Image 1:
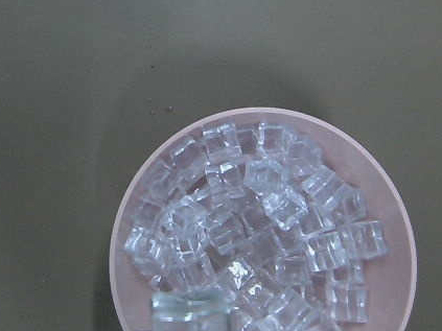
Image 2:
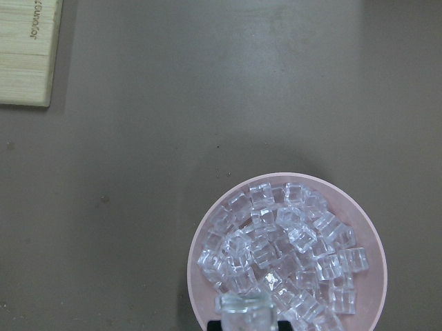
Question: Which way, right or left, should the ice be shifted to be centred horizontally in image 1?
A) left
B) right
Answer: A

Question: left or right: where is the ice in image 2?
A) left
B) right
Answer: B

